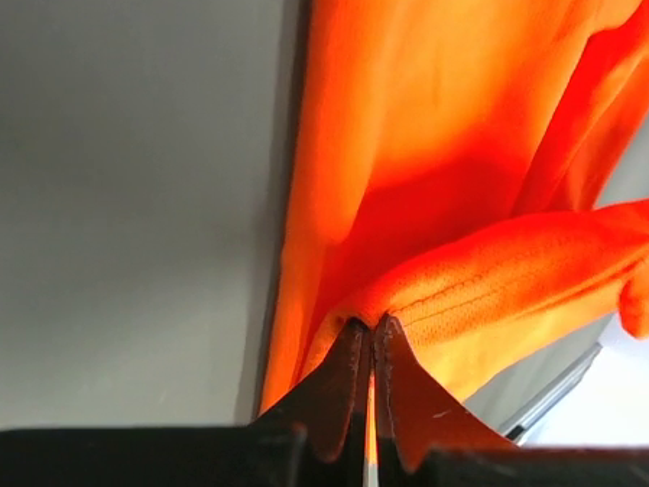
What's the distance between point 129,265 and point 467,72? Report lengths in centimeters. 10.0
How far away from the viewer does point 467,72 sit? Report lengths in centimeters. 15.3
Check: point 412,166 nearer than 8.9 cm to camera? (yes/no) No.
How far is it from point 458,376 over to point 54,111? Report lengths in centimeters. 14.6
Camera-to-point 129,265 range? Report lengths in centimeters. 12.2
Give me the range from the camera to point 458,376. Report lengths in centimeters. 18.8
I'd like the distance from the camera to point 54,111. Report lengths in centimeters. 9.3
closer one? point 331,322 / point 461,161 point 331,322
